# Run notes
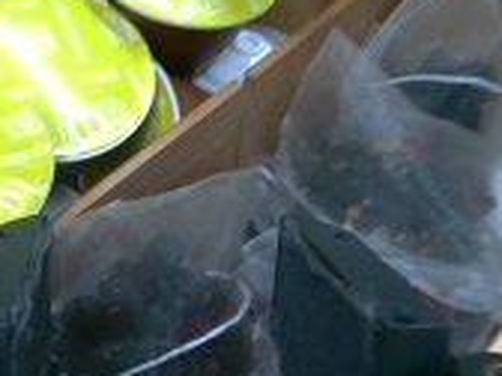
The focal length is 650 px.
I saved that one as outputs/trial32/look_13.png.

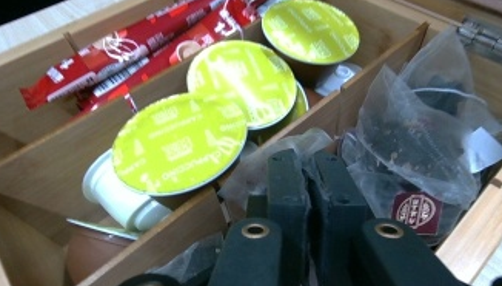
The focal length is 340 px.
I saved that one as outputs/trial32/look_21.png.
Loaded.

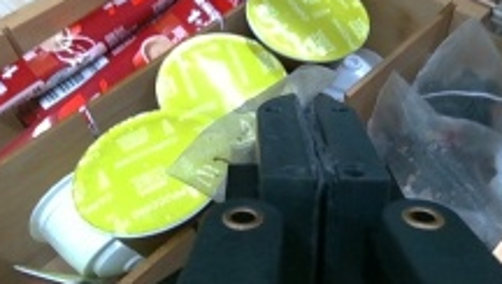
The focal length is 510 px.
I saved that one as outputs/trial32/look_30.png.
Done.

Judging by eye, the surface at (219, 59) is 20.2cm from the camera.
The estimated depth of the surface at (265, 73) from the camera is 20.3cm.
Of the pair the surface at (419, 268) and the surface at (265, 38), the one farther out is the surface at (265, 38).
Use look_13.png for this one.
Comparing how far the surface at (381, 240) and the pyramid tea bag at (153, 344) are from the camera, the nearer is the pyramid tea bag at (153, 344).
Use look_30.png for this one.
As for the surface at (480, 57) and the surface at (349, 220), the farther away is the surface at (480, 57).
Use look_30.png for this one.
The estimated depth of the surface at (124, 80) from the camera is 20.5cm.
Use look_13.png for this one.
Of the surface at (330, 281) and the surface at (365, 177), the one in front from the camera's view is the surface at (330, 281).
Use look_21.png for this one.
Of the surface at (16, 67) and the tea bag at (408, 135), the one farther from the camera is the surface at (16, 67).
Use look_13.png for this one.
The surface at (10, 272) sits 7.3cm from the camera.
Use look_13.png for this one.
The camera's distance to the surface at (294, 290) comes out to 9.3cm.
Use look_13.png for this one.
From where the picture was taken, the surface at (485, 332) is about 12.4cm away.
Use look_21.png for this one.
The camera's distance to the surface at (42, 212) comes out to 16.2cm.
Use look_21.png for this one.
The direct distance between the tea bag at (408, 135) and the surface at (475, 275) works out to 5.6cm.
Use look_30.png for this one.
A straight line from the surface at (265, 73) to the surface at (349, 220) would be 13.1cm long.
